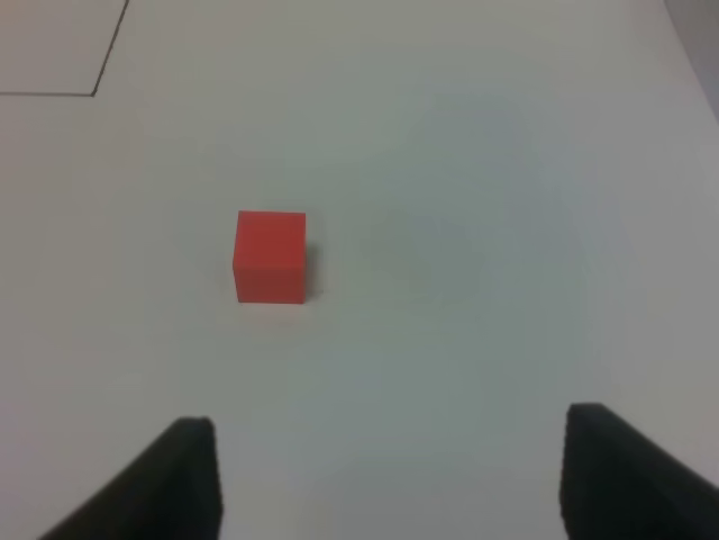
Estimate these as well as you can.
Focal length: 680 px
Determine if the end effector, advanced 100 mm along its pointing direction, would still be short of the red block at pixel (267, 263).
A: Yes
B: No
A
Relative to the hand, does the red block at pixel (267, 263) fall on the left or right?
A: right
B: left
B
